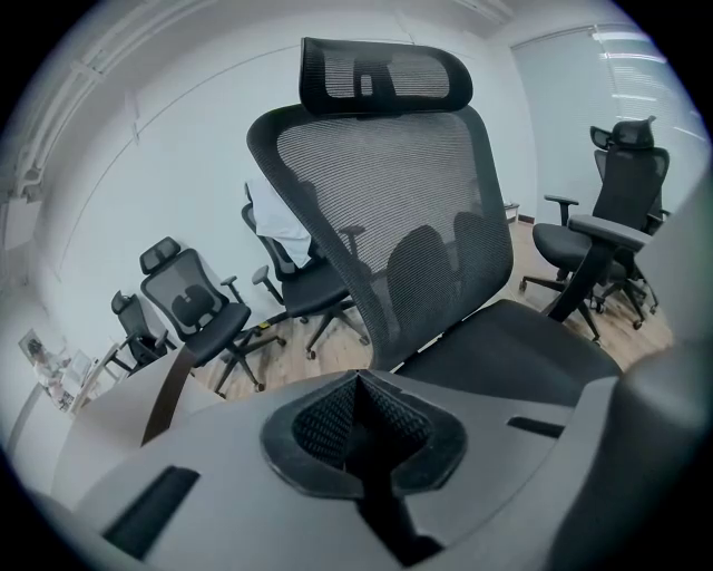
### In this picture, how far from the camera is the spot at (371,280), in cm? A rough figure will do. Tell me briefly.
Relative to the camera, the spot at (371,280) sits at a depth of 26 centimetres.

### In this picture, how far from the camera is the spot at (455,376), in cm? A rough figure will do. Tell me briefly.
Relative to the camera, the spot at (455,376) sits at a depth of 32 centimetres.

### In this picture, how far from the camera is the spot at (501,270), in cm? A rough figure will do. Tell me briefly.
Relative to the camera, the spot at (501,270) sits at a depth of 35 centimetres.

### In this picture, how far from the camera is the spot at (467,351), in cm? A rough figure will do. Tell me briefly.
Relative to the camera, the spot at (467,351) sits at a depth of 36 centimetres.

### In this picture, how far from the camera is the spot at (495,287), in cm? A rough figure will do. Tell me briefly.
Relative to the camera, the spot at (495,287) sits at a depth of 37 centimetres.

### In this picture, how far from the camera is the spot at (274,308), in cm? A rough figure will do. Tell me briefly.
Relative to the camera, the spot at (274,308) sits at a depth of 144 centimetres.

